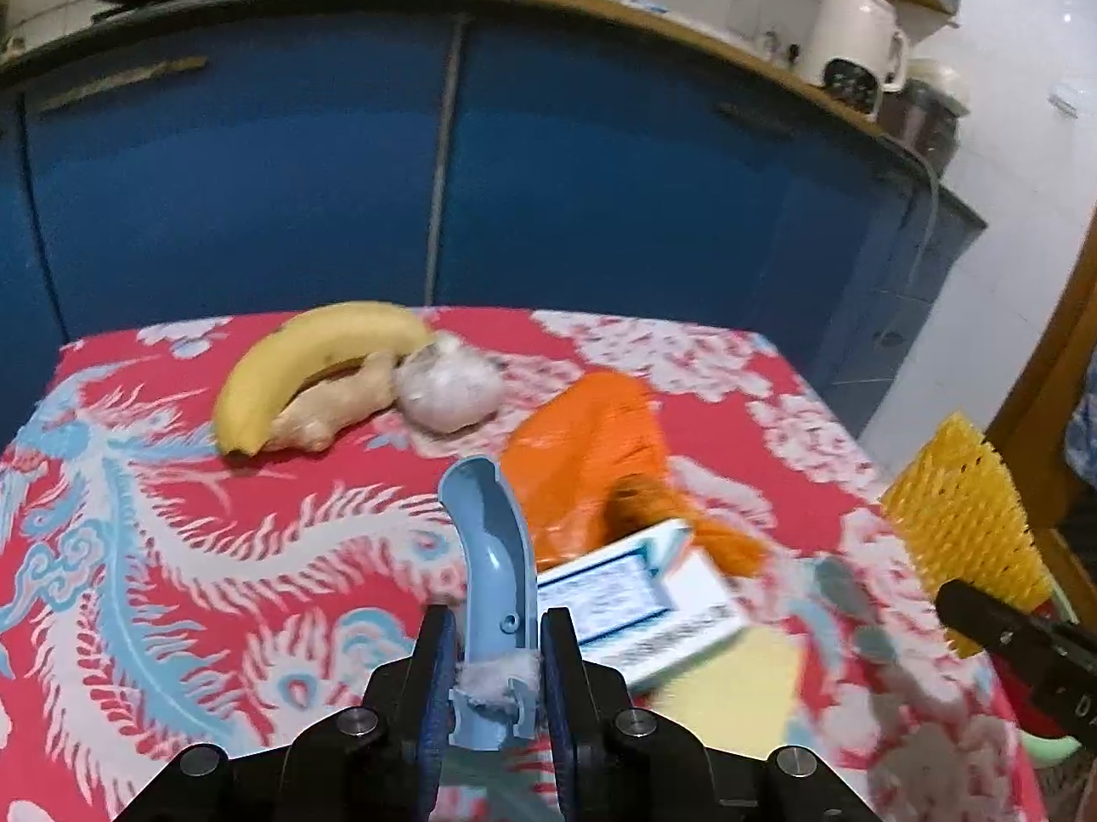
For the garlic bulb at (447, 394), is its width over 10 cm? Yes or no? No
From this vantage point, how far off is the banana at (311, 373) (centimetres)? Roughly 26 cm
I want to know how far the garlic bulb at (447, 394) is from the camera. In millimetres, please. Roughly 247 mm
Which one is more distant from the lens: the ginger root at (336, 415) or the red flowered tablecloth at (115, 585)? The ginger root
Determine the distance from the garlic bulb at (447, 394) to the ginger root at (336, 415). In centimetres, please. Roughly 5 cm
